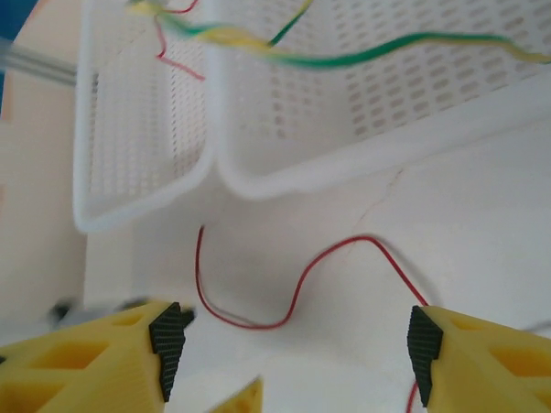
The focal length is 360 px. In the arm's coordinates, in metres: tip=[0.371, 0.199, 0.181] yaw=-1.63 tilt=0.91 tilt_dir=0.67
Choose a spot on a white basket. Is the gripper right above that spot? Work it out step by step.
White basket: at (304, 131)
Spot straight below the gripper: (473, 283)
Gap right in the image ≈ -0.100 m
Gap up in the image ≈ 0.108 m
Image right, in the arm's axes = (cos(yaw), sin(yaw)) = (cos(-1.63), sin(-1.63)) = (-0.059, -0.998)
Image up, in the arm's axes = (-sin(yaw), cos(yaw)) = (0.998, -0.059)
Move = gap right · image right + gap up · image up = -0.100 · (-0.059, -0.998) + 0.108 · (0.998, -0.059) = (0.114, 0.093) m
New position = tip + move = (0.371, 0.199) + (0.114, 0.093) = (0.485, 0.292) m
Distance to move = √(0.114² + 0.093²) = 0.147 m
Lined up (within 0.02 m)? 0.147 ≥ 0.02, so no
